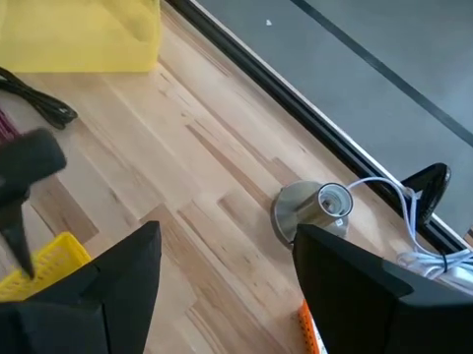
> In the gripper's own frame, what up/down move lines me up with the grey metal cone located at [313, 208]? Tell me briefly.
It's 10.7 cm down in the gripper's frame.
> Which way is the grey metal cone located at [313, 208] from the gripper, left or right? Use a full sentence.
Relative to my fingers, the grey metal cone located at [313, 208] is on my right.
